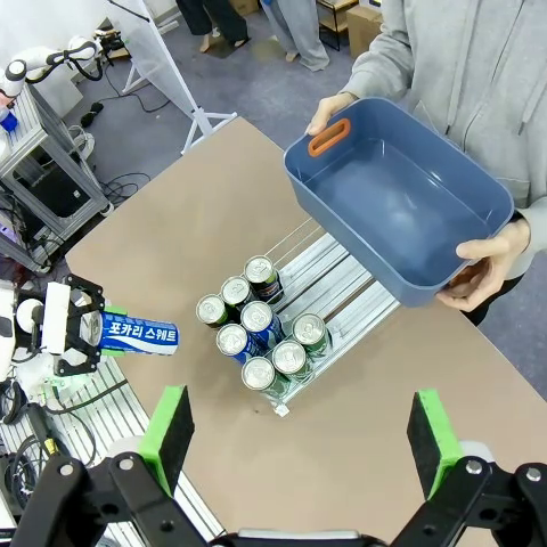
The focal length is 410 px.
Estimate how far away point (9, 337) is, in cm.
36.6
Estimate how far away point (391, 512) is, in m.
0.623
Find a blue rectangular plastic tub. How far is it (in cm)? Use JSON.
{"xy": [383, 182], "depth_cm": 62.0}
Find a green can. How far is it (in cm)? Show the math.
Pixel: (260, 376)
Opposite edges: (254, 390), (275, 369)
Apparent size = √((275 - 254)² + (390 - 369)²) = 30 px
Actual size ≈ 4.6 cm
Distance = focal length · actual size / apparent size = 410 · 4.6 / 30 = 62.9 cm
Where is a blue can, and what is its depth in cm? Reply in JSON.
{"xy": [125, 333], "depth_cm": 53.7}
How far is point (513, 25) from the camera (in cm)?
36.3
